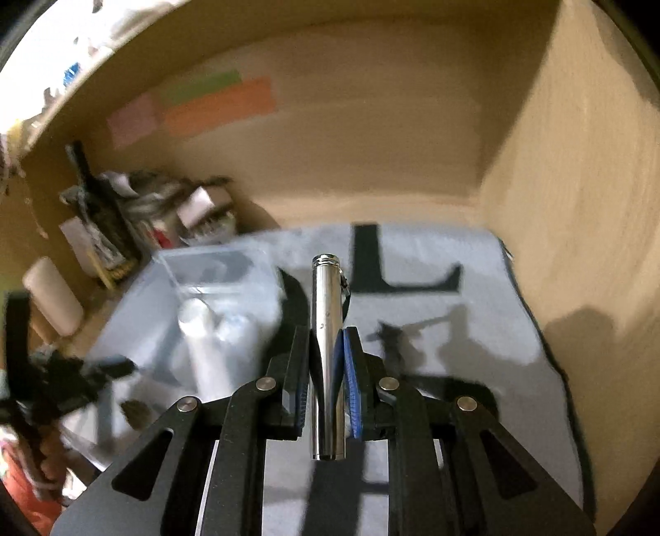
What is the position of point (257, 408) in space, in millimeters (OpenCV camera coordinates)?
(-19, 39, 64)

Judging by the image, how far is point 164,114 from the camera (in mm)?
324

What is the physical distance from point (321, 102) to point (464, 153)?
9.07 inches

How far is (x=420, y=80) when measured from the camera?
0.263 metres

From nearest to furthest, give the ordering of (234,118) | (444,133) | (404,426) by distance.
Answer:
(404,426)
(444,133)
(234,118)

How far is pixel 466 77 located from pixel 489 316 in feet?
1.081

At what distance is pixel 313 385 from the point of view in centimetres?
9.9

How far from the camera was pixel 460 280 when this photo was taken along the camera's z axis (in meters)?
0.274

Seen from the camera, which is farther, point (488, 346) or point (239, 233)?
point (239, 233)

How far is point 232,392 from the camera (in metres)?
0.191

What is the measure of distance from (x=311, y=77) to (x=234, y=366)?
379 mm

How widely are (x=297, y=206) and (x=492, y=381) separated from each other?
1.249 ft

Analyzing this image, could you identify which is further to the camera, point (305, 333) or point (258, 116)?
point (258, 116)

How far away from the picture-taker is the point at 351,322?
0.258 m

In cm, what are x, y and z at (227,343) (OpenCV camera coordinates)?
(-8.7, 6.4, 21.5)

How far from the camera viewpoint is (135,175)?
327 millimetres

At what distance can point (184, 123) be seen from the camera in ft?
1.107
